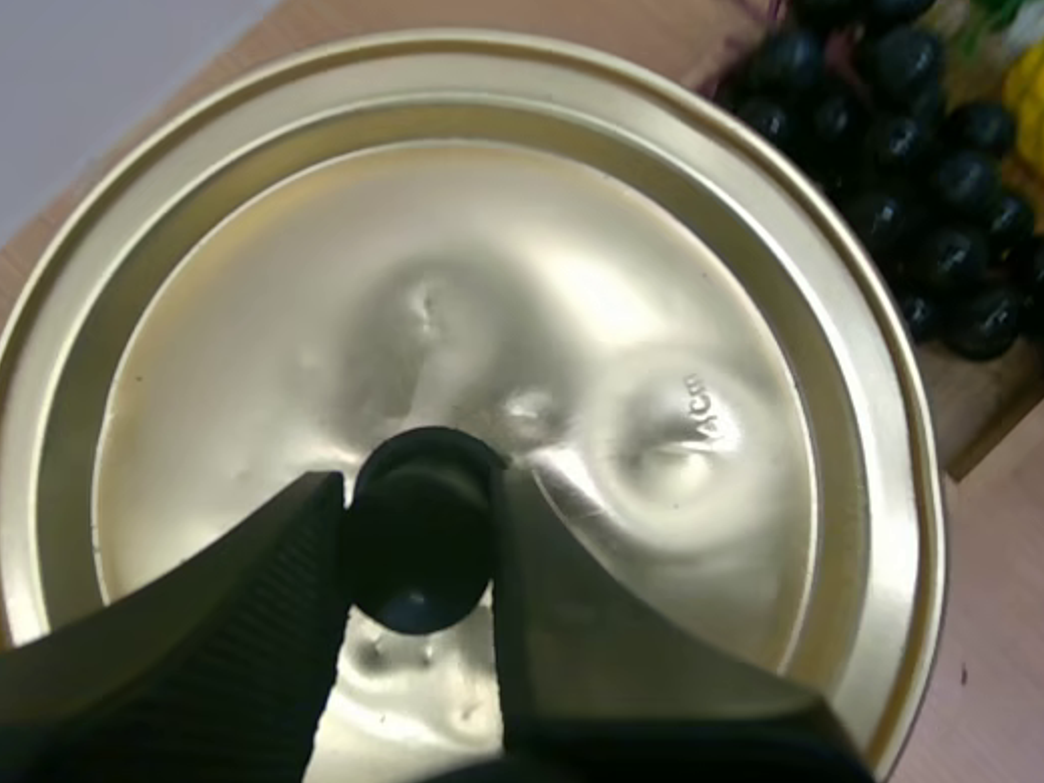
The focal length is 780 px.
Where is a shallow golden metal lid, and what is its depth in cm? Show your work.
Location: (508, 239)
Edge pixels: (16, 312), (929, 436)
Apparent size = √((929 − 16)² + (436 − 312)²) = 921 px
Actual size ≈ 16.2 cm
Depth = focal length × actual size ÷ apparent size = 780 × 16.2 ÷ 921 = 13.7 cm
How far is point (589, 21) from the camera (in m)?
0.305
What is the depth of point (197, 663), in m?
0.072
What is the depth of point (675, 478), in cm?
14.1
